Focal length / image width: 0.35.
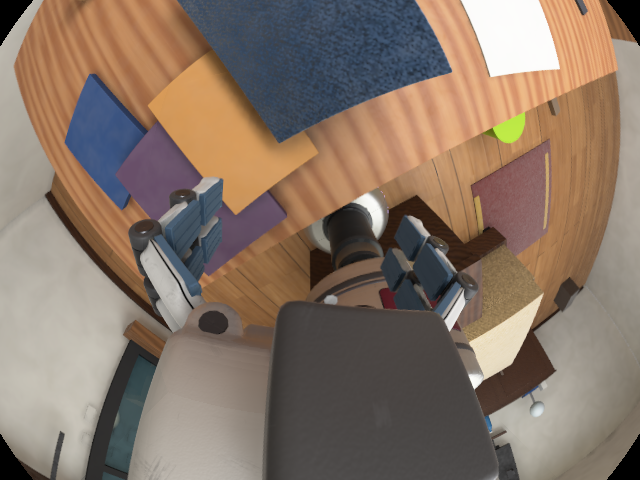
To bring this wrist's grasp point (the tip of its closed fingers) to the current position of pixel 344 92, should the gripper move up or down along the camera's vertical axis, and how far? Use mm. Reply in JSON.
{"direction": "up", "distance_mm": 149}

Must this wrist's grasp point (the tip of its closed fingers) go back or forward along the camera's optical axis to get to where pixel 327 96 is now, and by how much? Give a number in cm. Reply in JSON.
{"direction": "forward", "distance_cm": 6.7}

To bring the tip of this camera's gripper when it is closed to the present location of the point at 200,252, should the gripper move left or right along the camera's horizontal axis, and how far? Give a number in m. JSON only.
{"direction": "left", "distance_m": 0.059}

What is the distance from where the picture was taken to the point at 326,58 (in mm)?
182

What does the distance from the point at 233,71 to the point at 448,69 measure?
26.0cm

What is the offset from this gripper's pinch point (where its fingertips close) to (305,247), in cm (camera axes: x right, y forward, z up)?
(-8.4, 125.5, -5.5)

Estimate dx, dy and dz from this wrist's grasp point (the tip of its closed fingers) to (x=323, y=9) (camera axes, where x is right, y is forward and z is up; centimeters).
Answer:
(1.0, -1.1, 21.8)

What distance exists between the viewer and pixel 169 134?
0.283m

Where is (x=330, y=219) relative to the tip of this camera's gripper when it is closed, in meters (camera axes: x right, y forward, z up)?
(0.045, 0.678, 0.067)

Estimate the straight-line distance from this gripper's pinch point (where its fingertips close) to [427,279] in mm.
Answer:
81

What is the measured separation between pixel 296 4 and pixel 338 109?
0.443 feet

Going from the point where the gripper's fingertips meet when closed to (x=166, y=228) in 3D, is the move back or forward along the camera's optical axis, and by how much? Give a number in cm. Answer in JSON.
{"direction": "back", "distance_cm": 7.4}

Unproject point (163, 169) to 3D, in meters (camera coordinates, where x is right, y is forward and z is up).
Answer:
(-0.282, 0.324, 0.127)

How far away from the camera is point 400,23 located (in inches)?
4.95

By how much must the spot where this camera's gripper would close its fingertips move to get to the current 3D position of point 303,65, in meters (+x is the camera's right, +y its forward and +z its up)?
(-0.012, 0.047, 0.184)

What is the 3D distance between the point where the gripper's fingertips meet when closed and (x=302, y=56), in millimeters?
195

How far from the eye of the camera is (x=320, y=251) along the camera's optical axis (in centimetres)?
135.6

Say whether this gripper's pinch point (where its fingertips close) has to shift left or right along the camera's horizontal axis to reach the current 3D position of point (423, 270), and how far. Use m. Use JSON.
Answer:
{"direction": "right", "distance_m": 0.064}

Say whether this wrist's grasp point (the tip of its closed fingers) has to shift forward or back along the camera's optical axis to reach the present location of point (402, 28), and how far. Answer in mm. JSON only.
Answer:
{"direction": "back", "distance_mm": 20}

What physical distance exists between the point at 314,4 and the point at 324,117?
13.7cm
